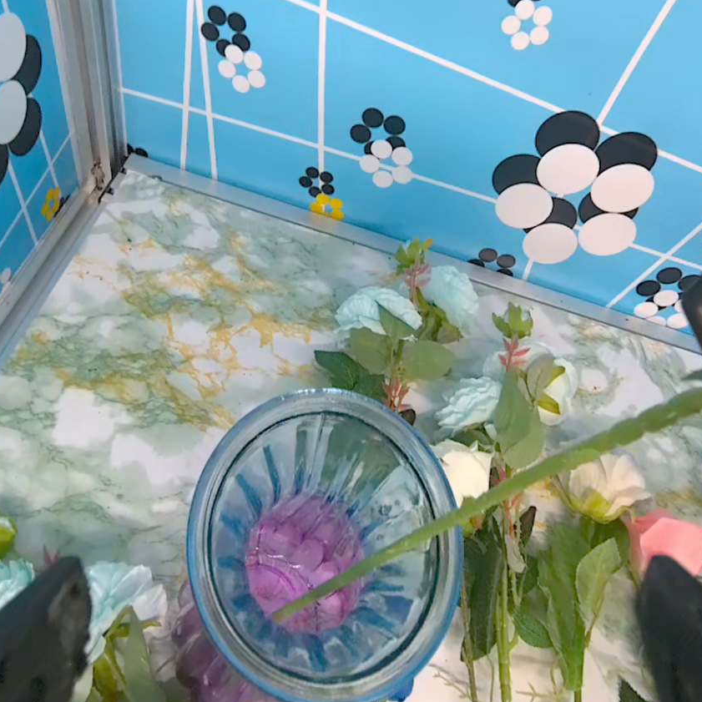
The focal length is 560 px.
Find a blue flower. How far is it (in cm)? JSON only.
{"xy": [361, 310], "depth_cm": 47.7}
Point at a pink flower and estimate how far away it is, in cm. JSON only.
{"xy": [662, 537], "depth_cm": 42.9}
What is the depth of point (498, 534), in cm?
40.9
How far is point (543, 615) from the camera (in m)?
0.392
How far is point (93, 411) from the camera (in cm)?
42.3
